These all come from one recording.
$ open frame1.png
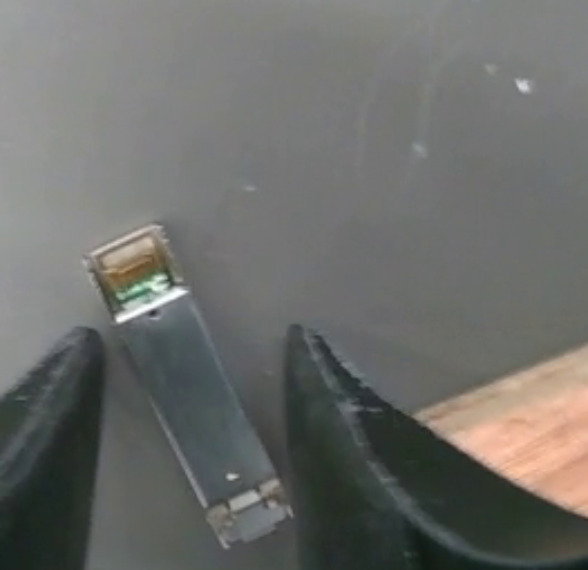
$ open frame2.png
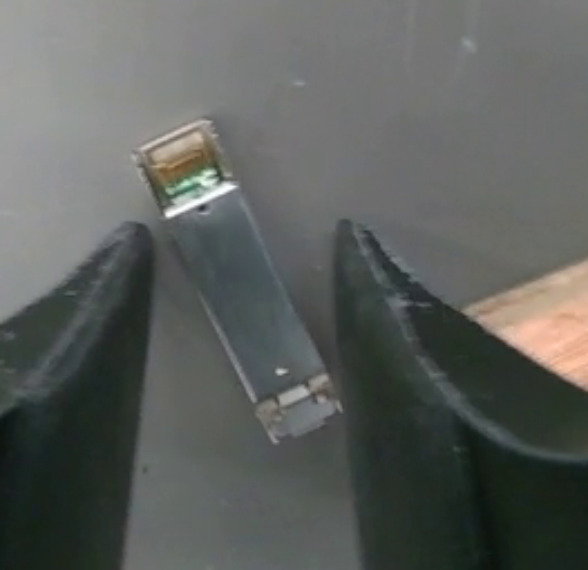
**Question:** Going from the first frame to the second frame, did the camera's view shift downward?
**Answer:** yes

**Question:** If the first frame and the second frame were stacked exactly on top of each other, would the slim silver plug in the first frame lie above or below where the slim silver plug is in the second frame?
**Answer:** below

